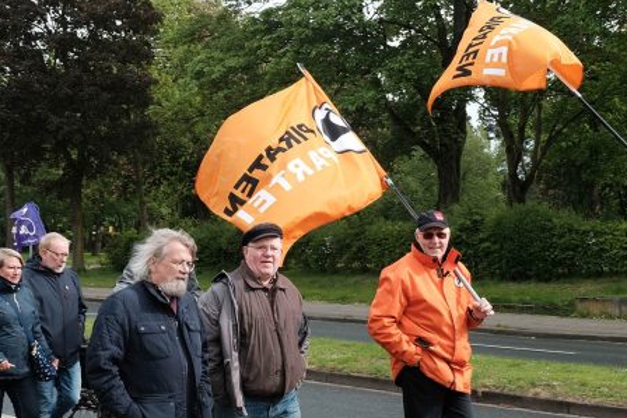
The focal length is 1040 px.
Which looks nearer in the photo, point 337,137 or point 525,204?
point 337,137

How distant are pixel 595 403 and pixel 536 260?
17467mm

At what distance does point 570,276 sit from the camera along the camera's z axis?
2647 cm

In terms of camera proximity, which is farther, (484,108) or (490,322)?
(484,108)

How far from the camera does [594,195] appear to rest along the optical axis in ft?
152

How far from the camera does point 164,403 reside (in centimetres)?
477

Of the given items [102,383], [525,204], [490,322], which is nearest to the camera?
[102,383]

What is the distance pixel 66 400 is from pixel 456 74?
482 centimetres

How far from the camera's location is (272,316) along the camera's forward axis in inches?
211

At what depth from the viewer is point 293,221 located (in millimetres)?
7209

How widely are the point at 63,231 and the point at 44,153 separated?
28060 mm

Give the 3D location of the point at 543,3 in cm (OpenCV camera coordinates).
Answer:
(606, -541, 2736)

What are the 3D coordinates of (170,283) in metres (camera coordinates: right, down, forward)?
(-0.67, 0.35, 4.88)

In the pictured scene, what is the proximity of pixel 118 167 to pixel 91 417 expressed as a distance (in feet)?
106

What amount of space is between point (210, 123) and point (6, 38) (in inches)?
330

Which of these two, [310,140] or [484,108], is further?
[484,108]

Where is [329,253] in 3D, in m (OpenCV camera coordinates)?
(0.52, 1.43, 33.24)

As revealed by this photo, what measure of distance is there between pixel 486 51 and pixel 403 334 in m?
4.93

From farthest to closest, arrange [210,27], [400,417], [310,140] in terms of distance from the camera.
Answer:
[210,27], [400,417], [310,140]

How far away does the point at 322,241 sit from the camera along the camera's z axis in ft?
110

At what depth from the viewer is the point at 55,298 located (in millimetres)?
7734

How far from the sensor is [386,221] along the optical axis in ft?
108

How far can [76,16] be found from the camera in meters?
36.8
